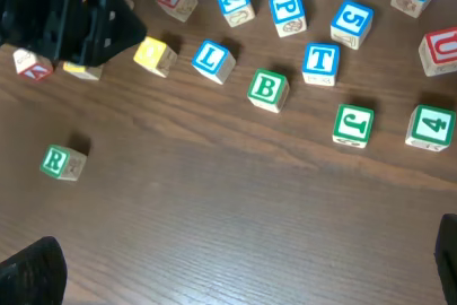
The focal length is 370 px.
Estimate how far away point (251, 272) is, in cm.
34.1
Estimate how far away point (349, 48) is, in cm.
36.5
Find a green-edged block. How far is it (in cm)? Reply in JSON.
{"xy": [267, 92], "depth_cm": 34.4}
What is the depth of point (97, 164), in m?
0.41
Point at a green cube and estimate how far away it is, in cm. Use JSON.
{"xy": [430, 129], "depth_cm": 30.1}
